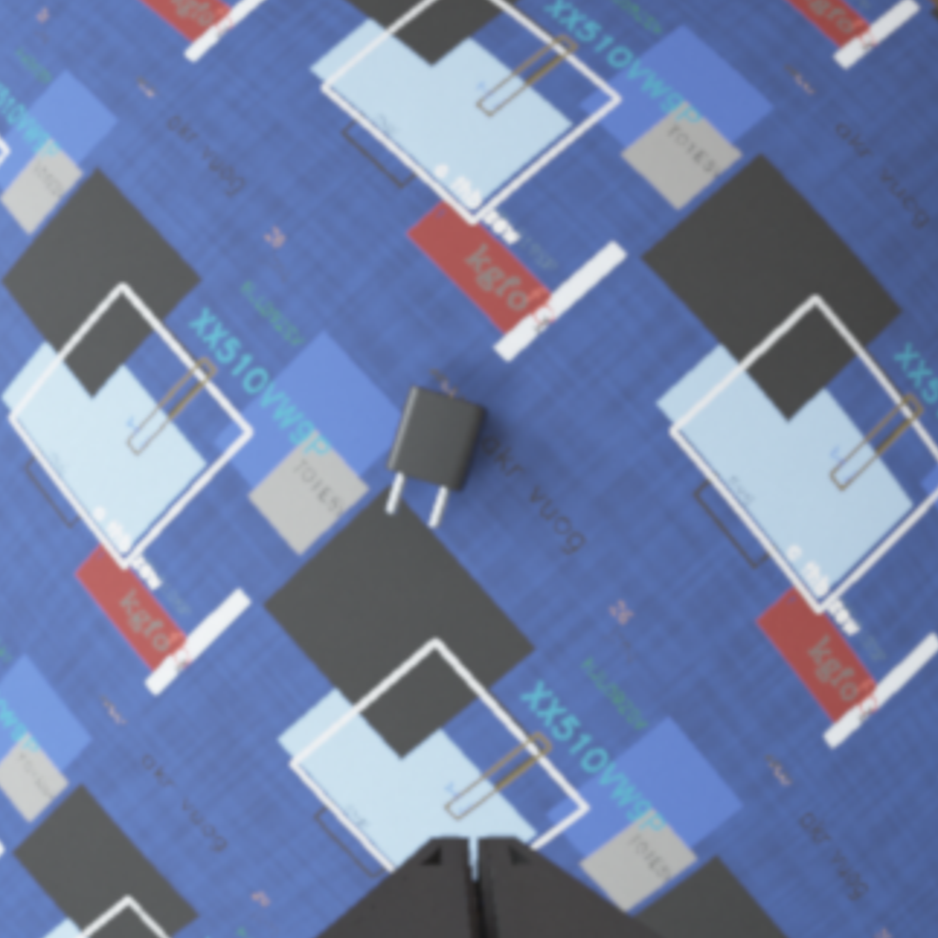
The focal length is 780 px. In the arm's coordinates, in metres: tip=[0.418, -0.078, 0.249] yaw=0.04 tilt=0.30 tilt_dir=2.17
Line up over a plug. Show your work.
Plug: at (437, 445)
Where the gripper would land: (516, 627)
Gap right in the picture ~ -0.032 m
Gap up in the picture ~ 0.076 m
Picture right, in the arm's axes = (cos(yaw), sin(yaw)) = (cos(0.04), sin(0.04)) = (0.999, 0.040)
Picture up, in the arm's axes = (-sin(yaw), cos(yaw)) = (-0.040, 0.999)
Move = gap right * picture right + gap up * picture up = -0.032 * (0.999, 0.040) + 0.076 * (-0.040, 0.999) = (-0.035, 0.075) m
Goal = tip + move = (0.418, -0.078) + (-0.035, 0.075) = (0.383, -0.003) m
Length of the move = sqrt((-0.035)**2 + 0.075**2) = 0.083 m
Lined up before moving (within 0.02 m)? 0.083 >= 0.02, so no
